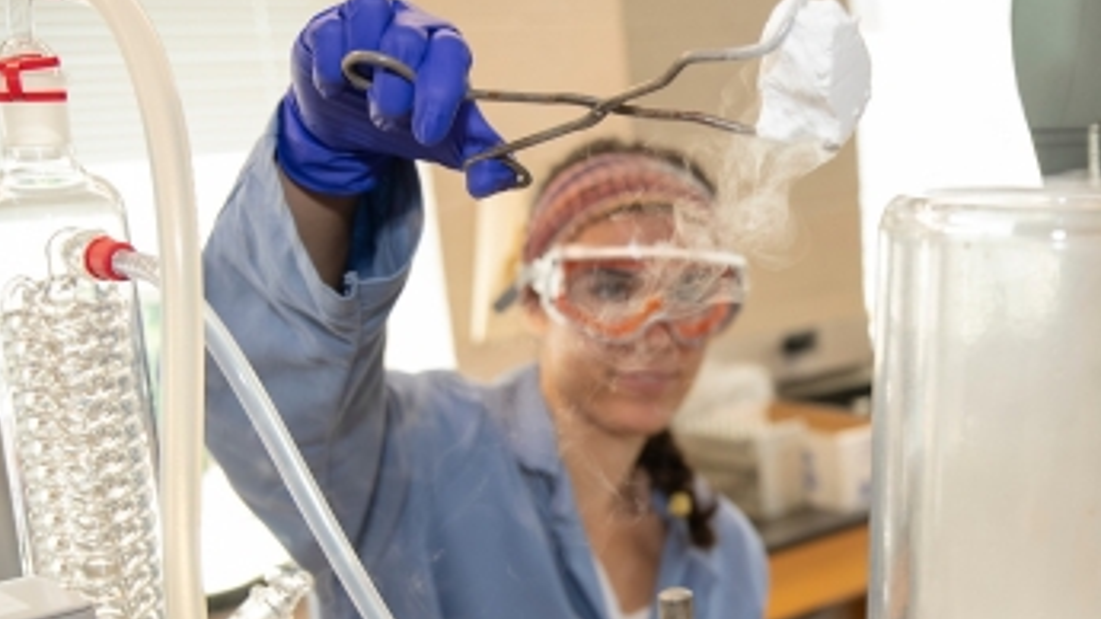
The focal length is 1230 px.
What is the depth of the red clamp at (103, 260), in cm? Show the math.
Opposite edges: (84, 249), (132, 249)
Physical size ≈ 3.1 cm
Size in the image = 132 - 84 = 48 px
Distance from the camera = focal length · physical size / size in the image = 1230 · 3.1 / 48 = 79.4 cm
